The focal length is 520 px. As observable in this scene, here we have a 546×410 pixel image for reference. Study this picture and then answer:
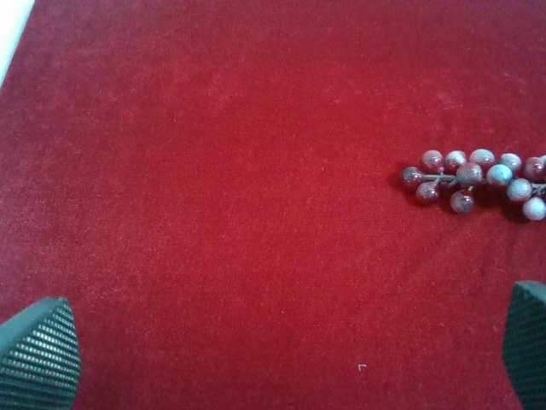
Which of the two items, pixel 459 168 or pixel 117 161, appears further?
pixel 117 161

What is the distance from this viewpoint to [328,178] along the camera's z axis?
1.454ft

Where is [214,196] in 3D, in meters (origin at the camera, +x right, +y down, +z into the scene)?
(-0.051, -0.008, 0.433)

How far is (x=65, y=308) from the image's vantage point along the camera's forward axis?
0.12 metres

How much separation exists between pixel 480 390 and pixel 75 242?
31.3cm

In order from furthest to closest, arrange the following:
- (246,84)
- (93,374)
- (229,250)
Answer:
(246,84), (229,250), (93,374)

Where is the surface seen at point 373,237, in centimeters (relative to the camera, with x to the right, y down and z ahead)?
(7.7, 2.4, 41.2)

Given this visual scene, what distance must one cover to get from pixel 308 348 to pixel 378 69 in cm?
29.0

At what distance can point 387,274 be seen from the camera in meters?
0.39

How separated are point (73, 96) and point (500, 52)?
42.1 centimetres

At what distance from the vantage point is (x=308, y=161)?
1.486ft

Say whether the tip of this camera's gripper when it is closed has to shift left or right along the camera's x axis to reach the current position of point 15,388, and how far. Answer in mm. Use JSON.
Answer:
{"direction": "left", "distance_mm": 51}

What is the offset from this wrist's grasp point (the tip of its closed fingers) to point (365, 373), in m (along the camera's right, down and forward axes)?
(0.057, 0.085, 0.234)

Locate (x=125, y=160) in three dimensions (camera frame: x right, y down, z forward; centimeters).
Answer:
(-13.0, -4.0, 45.4)

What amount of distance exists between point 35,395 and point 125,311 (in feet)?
0.94

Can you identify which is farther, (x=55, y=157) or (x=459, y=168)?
(x=55, y=157)

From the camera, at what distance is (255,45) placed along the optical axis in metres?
0.53

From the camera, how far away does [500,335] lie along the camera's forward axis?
1.208ft

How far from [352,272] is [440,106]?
19.7cm

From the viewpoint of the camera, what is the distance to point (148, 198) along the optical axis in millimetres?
432

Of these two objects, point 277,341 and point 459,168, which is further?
point 459,168

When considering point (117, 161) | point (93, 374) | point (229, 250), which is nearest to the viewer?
point (93, 374)

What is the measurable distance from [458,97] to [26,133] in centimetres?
39.7

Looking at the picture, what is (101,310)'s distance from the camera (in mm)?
378

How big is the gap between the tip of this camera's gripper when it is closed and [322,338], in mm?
257

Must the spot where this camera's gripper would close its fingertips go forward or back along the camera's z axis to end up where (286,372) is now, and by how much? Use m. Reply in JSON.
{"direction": "forward", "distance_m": 0.234}

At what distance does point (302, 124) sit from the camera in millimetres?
477
